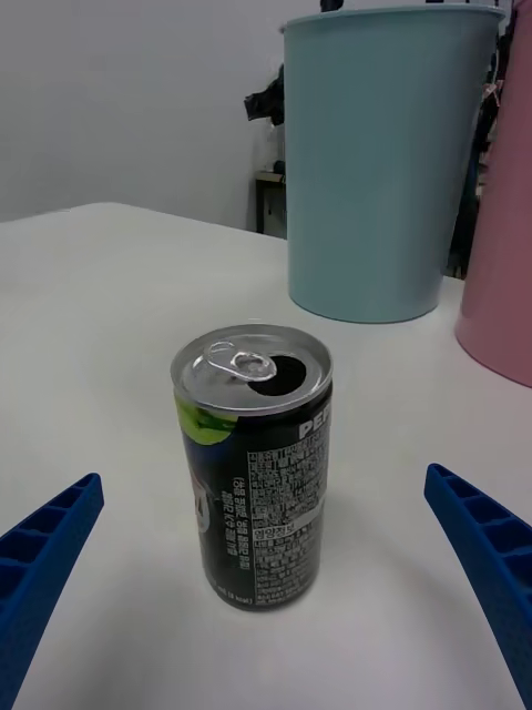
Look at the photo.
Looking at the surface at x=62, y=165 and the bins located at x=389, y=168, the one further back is the surface at x=62, y=165.
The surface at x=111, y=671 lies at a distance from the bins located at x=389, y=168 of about 33.3 centimeters.
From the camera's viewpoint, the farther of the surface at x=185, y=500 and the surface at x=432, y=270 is the surface at x=432, y=270.
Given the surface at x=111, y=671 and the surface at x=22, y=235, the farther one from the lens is the surface at x=22, y=235.
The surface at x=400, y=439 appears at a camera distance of 25.7 centimeters.
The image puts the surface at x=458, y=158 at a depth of 32.5 centimeters.
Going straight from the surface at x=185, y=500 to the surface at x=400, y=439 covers 12.8 centimeters.
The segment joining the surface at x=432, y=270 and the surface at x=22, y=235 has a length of 59.8 centimeters.
